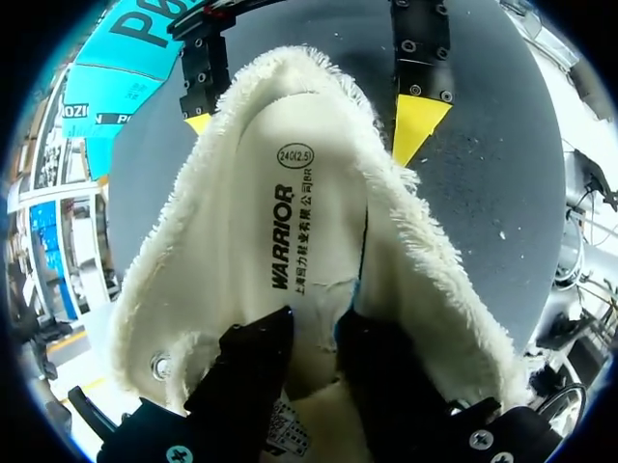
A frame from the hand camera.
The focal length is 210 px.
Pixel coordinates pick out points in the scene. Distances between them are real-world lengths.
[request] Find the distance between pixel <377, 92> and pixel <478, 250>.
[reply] around 10.0 centimetres
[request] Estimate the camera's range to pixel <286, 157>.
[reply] around 8.8 centimetres
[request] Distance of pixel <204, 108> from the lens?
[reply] around 7.1 centimetres
